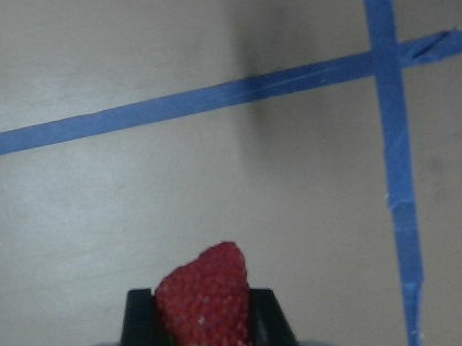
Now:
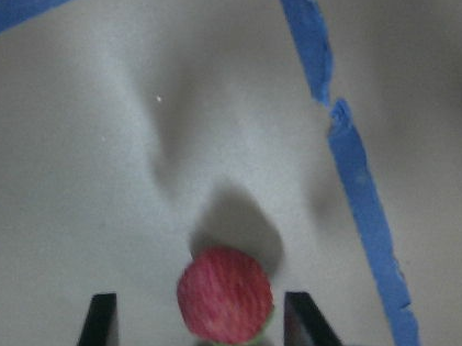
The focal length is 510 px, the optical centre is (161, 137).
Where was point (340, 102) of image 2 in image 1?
out of view
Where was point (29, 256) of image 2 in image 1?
out of view
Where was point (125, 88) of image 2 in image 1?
out of view
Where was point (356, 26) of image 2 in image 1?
out of view
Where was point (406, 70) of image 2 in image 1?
out of view
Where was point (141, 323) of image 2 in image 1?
out of view
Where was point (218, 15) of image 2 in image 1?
out of view
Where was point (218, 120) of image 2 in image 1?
out of view
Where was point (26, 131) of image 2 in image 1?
out of view
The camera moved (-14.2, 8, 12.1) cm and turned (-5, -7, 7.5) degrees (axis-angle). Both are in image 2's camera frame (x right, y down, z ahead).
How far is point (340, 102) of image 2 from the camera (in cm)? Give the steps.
Match in image 1: out of view, so can't triangulate
Depth by eye: about 15.6 cm
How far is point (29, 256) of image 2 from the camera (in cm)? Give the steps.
Match in image 1: out of view, so can't triangulate
Depth by eye: about 20.4 cm
